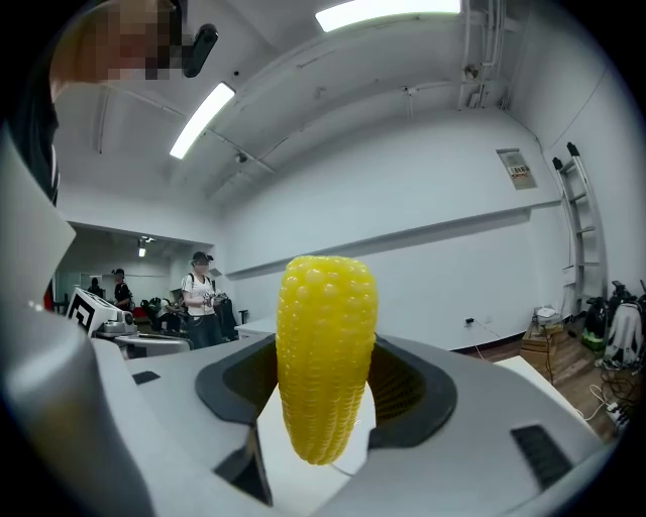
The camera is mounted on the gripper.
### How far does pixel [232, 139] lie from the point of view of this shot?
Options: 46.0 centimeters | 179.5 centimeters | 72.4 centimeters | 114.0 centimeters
179.5 centimeters

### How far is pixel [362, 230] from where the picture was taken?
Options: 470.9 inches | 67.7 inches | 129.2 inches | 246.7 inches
67.7 inches

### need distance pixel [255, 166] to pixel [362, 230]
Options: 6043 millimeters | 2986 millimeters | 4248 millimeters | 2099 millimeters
2099 millimeters

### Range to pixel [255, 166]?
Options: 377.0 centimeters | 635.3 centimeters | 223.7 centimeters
223.7 centimeters

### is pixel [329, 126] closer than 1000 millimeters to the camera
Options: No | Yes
No

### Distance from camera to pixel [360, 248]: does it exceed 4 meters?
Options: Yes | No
No

